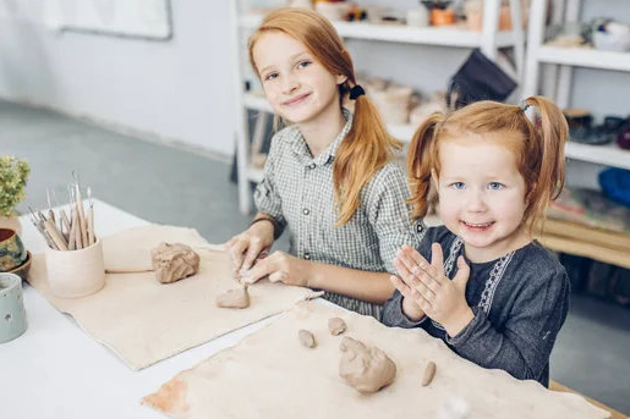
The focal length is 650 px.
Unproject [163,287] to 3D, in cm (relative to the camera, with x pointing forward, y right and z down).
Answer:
(123, -29, 15)

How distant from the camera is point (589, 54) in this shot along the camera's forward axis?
7.31 feet

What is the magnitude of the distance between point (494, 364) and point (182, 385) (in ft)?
1.56

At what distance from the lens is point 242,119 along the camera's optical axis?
10.9 ft

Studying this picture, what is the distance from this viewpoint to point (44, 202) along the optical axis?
3506 mm

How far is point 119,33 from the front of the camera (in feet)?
15.0

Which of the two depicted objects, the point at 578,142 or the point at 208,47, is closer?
the point at 578,142

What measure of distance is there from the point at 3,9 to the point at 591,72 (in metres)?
5.27

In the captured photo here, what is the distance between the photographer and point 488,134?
40.7 inches

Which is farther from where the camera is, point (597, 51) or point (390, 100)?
point (390, 100)

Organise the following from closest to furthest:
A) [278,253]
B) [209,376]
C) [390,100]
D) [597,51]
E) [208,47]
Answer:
1. [209,376]
2. [278,253]
3. [597,51]
4. [390,100]
5. [208,47]

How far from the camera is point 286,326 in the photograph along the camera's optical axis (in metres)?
1.09

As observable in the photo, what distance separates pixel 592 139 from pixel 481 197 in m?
1.51

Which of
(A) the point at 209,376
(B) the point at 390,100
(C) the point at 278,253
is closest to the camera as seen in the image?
(A) the point at 209,376

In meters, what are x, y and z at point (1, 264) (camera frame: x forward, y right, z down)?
(1.22, -0.60, 0.11)

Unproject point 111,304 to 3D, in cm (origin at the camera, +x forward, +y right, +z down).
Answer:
(117, -37, 17)

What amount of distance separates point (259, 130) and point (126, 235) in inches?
80.9

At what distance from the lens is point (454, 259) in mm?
1178

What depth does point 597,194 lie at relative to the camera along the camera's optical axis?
2573 mm

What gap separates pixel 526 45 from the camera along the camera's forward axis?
2515 mm

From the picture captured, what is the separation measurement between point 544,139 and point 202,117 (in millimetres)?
3517

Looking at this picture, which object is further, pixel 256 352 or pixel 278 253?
pixel 278 253

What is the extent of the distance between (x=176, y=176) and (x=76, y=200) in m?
2.84
